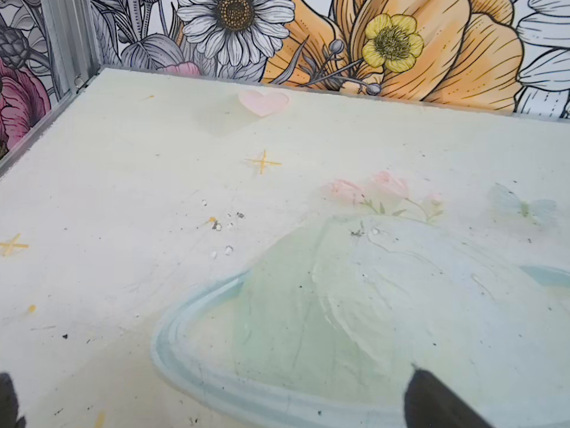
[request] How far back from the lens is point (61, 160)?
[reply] 12.0 inches
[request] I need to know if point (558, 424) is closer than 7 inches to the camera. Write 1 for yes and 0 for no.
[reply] 0
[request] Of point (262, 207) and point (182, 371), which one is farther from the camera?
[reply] point (262, 207)
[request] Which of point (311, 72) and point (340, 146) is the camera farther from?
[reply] point (311, 72)
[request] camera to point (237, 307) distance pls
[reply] 9.3 inches
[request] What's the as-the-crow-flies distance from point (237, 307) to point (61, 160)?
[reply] 7.7 inches
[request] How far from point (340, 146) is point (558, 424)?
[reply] 8.5 inches
